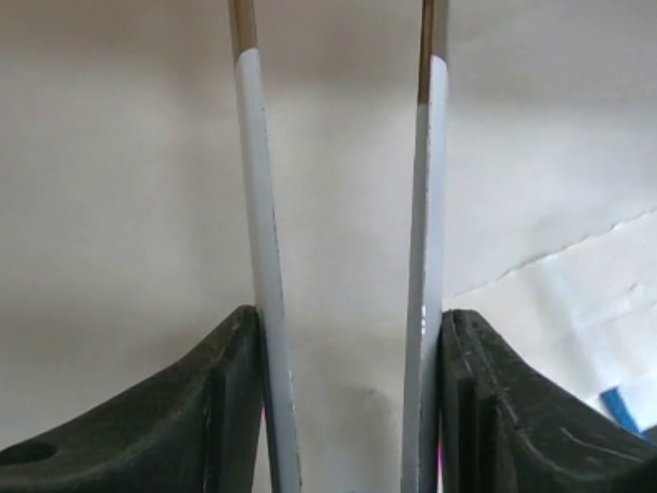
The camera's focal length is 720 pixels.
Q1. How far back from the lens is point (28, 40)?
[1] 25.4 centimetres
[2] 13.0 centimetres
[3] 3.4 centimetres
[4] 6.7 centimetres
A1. 1

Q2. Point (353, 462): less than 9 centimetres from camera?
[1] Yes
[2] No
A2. 2

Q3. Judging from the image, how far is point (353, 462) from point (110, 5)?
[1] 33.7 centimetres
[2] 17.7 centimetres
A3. 2

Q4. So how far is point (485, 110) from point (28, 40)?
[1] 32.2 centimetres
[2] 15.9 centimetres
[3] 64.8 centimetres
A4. 2

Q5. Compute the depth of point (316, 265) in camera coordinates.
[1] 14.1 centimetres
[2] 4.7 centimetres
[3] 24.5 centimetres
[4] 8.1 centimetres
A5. 3

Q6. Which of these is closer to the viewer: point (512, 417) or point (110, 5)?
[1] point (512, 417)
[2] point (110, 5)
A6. 1

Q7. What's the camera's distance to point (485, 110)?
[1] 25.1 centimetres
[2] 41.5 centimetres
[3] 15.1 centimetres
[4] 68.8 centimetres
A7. 1

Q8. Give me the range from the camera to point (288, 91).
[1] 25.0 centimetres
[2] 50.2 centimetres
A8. 1

